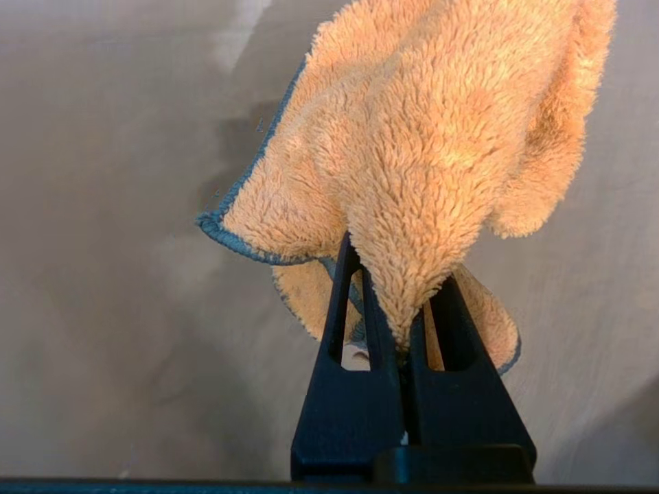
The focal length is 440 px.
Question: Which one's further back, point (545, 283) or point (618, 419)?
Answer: point (618, 419)

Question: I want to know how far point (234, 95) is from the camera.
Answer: 273 millimetres

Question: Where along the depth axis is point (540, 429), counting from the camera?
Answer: 445 millimetres

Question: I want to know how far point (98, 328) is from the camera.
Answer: 337 millimetres

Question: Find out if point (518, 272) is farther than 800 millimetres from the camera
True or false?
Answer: false

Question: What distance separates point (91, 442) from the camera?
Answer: 388 millimetres

